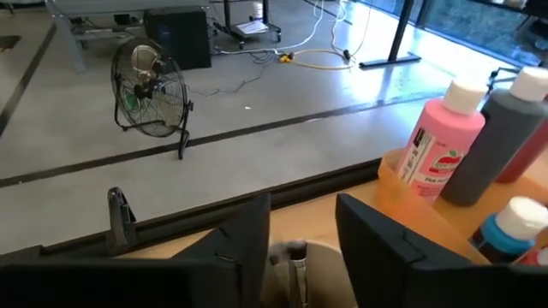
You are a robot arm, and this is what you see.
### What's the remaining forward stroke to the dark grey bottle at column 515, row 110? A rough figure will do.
~16 cm

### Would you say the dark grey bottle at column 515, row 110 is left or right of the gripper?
right

